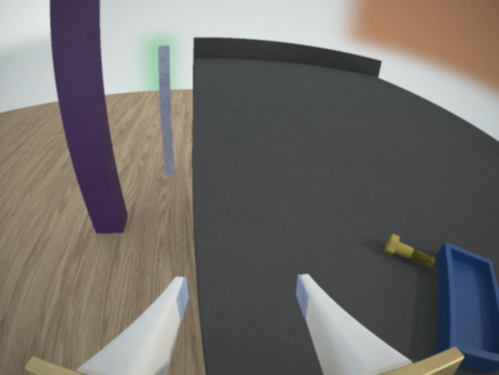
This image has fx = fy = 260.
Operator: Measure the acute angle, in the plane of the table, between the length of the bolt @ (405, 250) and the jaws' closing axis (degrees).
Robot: 36°
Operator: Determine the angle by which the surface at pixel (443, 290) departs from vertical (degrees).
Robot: 0°
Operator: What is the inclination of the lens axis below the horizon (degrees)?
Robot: 34°
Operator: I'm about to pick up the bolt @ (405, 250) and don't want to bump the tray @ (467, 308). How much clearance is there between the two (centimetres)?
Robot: 1.1 cm
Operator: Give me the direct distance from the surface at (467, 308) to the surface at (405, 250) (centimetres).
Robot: 7.7 cm
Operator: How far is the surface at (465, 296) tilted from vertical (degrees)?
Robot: 90°
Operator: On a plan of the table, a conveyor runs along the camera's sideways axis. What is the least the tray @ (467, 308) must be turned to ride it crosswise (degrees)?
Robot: 26°
